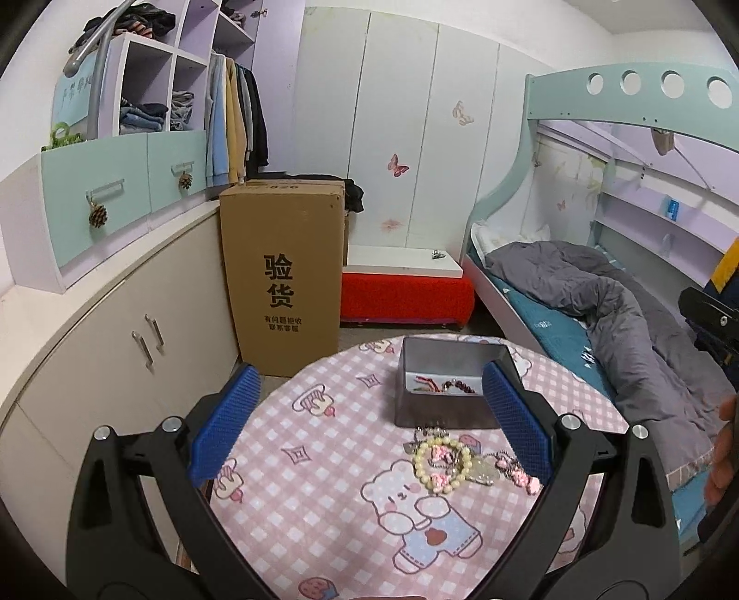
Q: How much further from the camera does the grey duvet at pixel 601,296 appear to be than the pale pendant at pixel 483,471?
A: Roughly 69.2 cm
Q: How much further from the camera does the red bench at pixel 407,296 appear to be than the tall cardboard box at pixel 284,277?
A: Roughly 49.0 cm
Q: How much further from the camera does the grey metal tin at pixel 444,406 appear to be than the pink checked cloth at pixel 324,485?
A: Roughly 5.3 cm
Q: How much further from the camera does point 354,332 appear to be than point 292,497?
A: Roughly 136.5 cm
